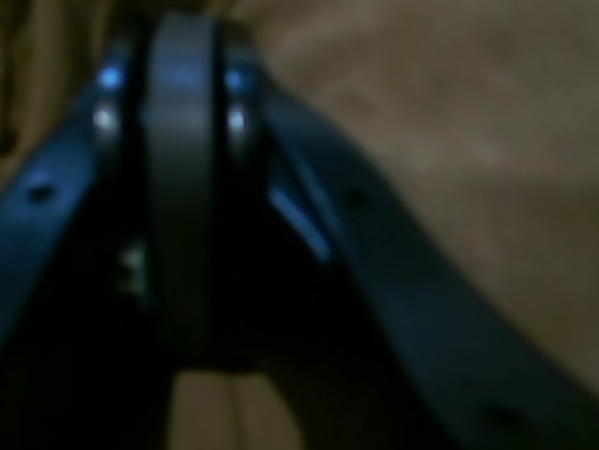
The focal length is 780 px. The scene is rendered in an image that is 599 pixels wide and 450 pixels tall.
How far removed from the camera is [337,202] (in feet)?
0.27

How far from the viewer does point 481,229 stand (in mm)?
116

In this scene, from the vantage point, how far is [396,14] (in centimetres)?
11.7

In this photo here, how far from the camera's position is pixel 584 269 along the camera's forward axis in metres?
0.12

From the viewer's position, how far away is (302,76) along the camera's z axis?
0.393 feet

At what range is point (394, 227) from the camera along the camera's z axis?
0.08 metres

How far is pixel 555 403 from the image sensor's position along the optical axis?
6.4 cm

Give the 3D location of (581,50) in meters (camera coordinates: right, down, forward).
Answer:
(0.039, -0.025, 0.115)

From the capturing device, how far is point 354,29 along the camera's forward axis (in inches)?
4.65

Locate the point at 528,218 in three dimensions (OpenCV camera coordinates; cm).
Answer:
(3.1, -0.1, 11.5)

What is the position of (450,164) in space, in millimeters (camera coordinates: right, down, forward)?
(21, -9, 117)

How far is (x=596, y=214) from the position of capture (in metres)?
0.11
